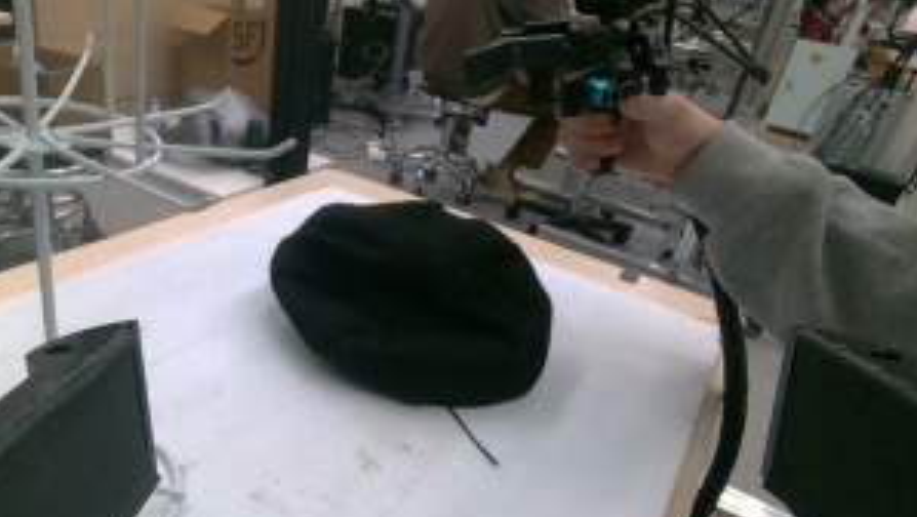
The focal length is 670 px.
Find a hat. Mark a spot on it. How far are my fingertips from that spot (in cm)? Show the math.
Where the fingertips would meet: pixel (448, 361), depth ≈ 11.4 cm
Hat: pixel (410, 303), depth ≈ 51.8 cm
Ahead = object depth - fingertip depth = 51.8 - 11.4 = 40.4 cm
Right of the fingertips ≈ 0.5 cm
Down from the fingertips ≈ -1.8 cm
Straight-line distance = sqrt(ahead^2 + right^2 + down^2) = sqrt(40.4^2 + 0.5^2 + (-1.8)^2) = 40.4 cm
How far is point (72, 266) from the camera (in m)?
0.594
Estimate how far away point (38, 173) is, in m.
0.278
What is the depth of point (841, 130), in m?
2.850
